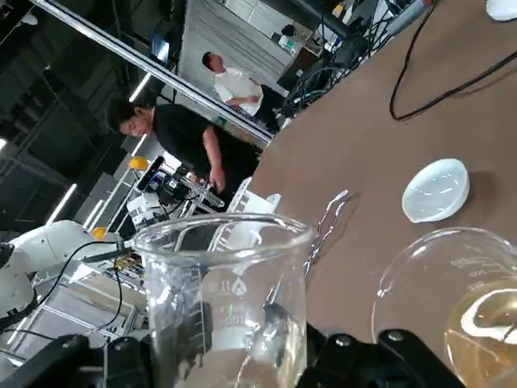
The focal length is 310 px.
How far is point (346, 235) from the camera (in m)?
0.428
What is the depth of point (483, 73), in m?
0.339
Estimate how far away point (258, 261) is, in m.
0.098
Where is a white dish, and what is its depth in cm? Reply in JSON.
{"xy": [437, 193], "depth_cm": 28.8}
